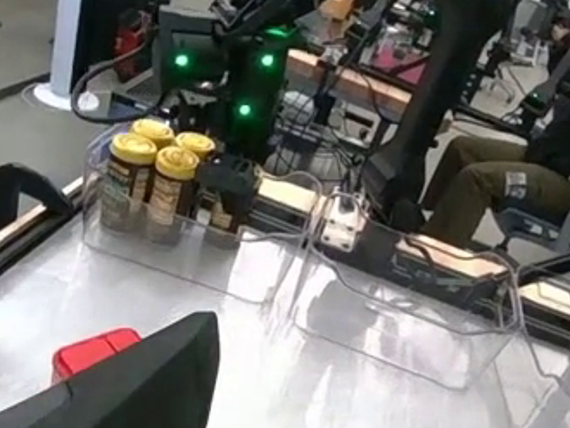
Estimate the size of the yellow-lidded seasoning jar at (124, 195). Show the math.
Actual size ≈ 11.2 cm
Opposite edges: (118, 230), (135, 135)
Size in pixels = √((135 - 118)² + (230 - 135)²) = 97 px
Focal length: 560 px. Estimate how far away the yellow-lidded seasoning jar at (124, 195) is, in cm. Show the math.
Distance from the camera = focal length × actual size / size in pixels = 560 × 11.2 / 97 = 64.7 cm
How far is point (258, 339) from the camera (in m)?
0.601
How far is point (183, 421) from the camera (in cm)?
8.8
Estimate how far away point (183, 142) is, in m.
0.664
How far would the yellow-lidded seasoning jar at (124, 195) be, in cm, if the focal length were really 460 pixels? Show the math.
Distance from the camera = focal length × actual size / size in pixels = 460 × 11.2 / 97 = 53.1 cm
